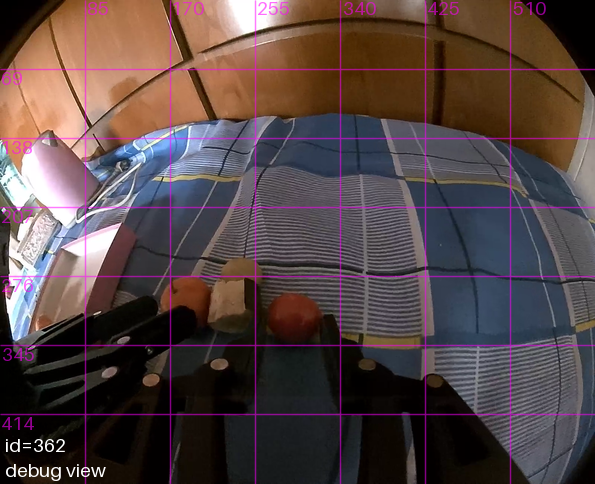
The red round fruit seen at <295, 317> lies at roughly 4.6 inches from the camera.
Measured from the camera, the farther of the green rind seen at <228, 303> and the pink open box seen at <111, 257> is the pink open box.
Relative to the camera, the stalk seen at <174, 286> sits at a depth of 5.3 inches.
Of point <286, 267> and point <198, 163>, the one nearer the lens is point <286, 267>.
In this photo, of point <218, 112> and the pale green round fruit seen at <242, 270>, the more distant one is point <218, 112>.
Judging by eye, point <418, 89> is 9.1 inches from the camera.
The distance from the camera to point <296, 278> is 6.0 inches.
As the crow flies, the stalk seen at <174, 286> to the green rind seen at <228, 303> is 1.7 inches.
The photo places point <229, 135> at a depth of 10.9 inches.
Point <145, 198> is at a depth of 10.1 inches.
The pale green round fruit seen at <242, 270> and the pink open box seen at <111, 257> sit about 6.3 inches from each other.
